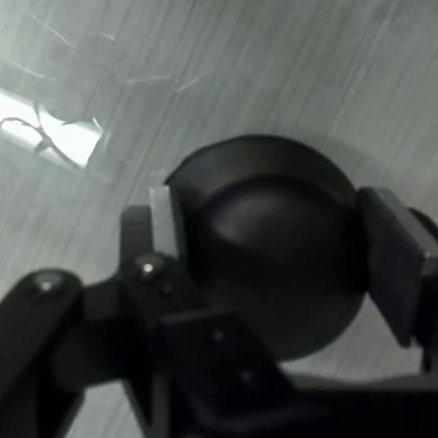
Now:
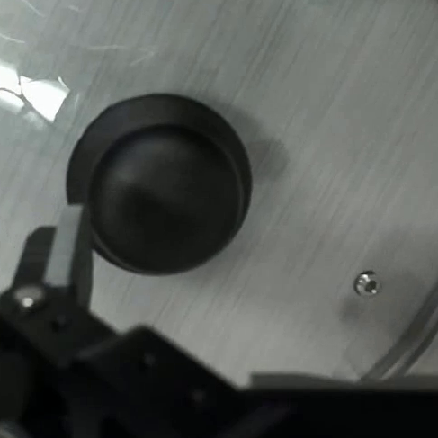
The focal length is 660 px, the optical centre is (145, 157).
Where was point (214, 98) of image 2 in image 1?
[303, 132]
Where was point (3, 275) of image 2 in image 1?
hidden
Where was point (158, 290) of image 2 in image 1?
hidden
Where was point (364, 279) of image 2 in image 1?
out of view
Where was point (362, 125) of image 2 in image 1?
out of view
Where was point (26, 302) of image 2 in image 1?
on the gripper
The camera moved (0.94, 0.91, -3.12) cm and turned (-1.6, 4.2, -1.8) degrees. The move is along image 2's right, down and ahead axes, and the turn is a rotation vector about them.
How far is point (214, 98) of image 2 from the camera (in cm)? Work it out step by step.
Match in image 1: (303, 132)
Lens distortion: small
Without the rotation = (303, 132) rotated by (1.6, -4.2, 1.8) degrees = (254, 118)
Shift in x = 254 − 214 = 40 px
Pixels from centre = 254 − 145 = 109 px
Depth = (focal length × move right − pixels from centre × move ahead) / shift = (660 × 0.94 − 109 × (-3.12)) / 40 = (620.4 − (-340.08)) / 40 = 960.48 / 40 = 24.0 cm
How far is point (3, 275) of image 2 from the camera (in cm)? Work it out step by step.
Match in image 1: hidden, so can't triangulate
Estimated depth ≈ 25.2 cm
